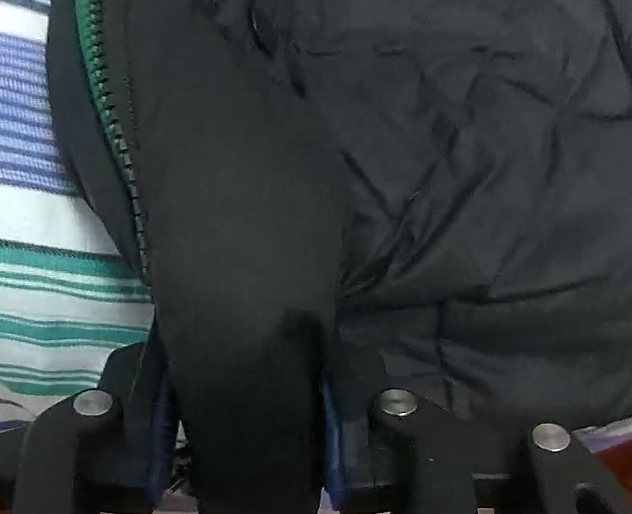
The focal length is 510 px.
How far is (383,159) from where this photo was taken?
136 millimetres

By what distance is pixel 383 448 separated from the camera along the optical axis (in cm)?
7.8

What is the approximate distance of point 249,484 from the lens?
3.79 inches

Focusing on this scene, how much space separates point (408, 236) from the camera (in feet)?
0.43

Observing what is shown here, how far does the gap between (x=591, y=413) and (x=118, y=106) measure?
6.49 inches

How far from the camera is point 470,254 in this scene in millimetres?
134

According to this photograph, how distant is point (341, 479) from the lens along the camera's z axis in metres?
0.07

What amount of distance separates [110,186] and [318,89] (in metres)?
0.06

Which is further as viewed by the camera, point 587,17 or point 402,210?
point 587,17

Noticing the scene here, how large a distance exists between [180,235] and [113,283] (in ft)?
0.14

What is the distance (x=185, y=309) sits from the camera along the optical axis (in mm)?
88

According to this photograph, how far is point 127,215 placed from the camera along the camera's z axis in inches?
4.10

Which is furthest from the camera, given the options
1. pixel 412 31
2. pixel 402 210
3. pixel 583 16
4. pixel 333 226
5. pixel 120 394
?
pixel 583 16

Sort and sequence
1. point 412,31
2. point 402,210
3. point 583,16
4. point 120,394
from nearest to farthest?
point 120,394 → point 402,210 → point 412,31 → point 583,16

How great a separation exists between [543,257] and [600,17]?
0.15 meters

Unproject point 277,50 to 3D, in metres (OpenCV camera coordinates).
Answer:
(-0.010, -0.058, 0.137)

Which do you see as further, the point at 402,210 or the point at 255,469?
the point at 402,210

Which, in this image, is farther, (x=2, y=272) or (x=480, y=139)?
(x=480, y=139)

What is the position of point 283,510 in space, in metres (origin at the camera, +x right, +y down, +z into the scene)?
(-0.005, 0.055, 0.102)

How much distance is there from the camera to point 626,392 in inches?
6.10

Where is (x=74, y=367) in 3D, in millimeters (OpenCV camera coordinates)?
(-60, 30, 119)

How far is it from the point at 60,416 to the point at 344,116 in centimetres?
10.3

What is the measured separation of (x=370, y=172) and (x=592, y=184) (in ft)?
0.28
